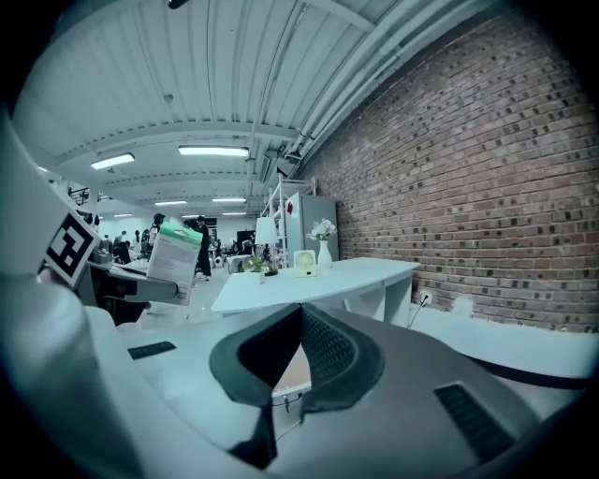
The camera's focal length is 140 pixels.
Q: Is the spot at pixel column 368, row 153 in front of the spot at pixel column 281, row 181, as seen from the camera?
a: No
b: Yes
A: b
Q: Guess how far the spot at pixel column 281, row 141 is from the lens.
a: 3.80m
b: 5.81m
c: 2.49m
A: c
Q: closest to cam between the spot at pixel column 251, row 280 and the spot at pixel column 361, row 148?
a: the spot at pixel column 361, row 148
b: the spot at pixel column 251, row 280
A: b
